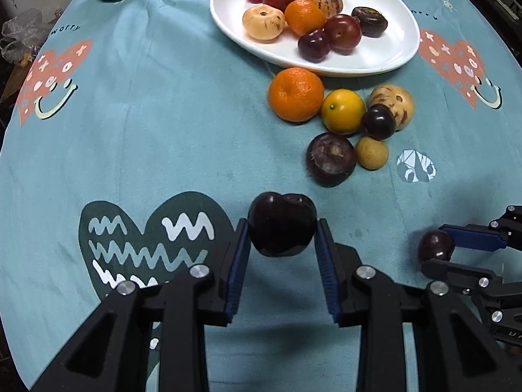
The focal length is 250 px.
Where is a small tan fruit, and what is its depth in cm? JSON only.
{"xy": [372, 152], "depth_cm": 18.9}
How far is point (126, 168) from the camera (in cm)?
18.3
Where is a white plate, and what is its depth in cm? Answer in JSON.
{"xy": [387, 52], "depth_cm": 24.9}
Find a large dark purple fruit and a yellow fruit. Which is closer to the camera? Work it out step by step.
Large dark purple fruit: pixel (282, 223), depth ≈ 10.4 cm
Yellow fruit: pixel (343, 106), depth ≈ 18.6 cm
Comparison: 10.4 < 18.6
Closer to the camera: large dark purple fruit
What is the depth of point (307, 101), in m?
0.188
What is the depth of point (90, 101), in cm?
20.3
